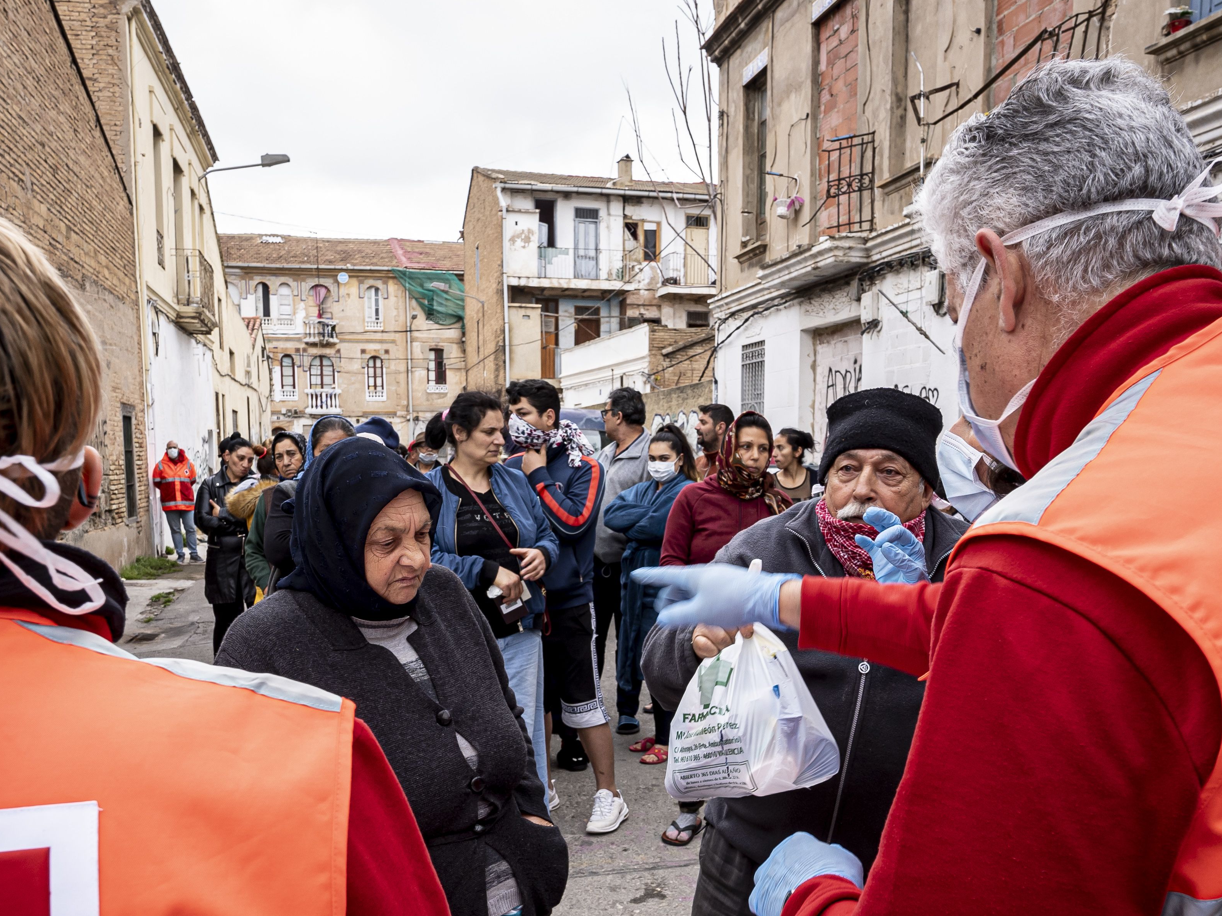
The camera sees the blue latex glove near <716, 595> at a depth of 1.4 meters.
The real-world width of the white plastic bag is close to 0.2 meters.
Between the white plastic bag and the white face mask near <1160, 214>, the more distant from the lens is the white plastic bag.
